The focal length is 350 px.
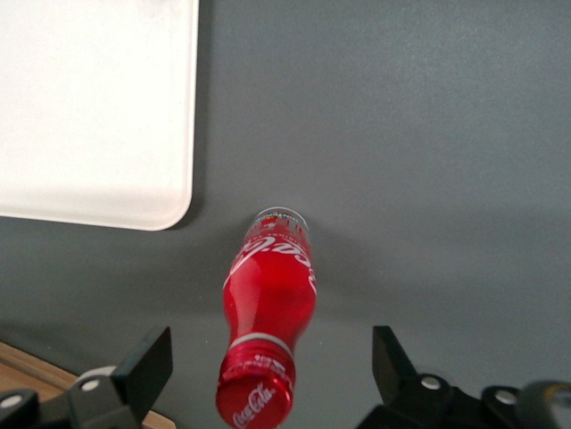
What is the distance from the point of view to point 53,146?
27.2 cm

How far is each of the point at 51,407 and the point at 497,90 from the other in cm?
32.2

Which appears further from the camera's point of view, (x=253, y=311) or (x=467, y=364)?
(x=467, y=364)

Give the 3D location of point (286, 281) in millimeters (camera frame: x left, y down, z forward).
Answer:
(1, 33, 169)

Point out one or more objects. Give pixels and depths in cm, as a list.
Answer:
- coke bottle (265, 313): 14.7 cm
- tray (99, 106): 26.5 cm

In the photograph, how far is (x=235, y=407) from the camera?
0.382ft

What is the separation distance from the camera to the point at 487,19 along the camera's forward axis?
25.3 centimetres

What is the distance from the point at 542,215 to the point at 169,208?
0.314m

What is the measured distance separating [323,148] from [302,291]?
0.461 ft

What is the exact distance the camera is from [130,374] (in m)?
0.106

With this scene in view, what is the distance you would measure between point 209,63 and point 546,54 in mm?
256

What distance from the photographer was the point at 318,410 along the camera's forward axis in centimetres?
33.7

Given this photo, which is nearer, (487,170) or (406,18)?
(406,18)

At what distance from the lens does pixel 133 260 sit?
0.975 ft

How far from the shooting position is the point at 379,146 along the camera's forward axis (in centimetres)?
27.5

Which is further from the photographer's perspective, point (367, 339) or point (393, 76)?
point (367, 339)

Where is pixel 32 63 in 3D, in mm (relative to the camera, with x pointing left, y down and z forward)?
(195, -115, 258)

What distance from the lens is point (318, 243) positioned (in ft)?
0.966
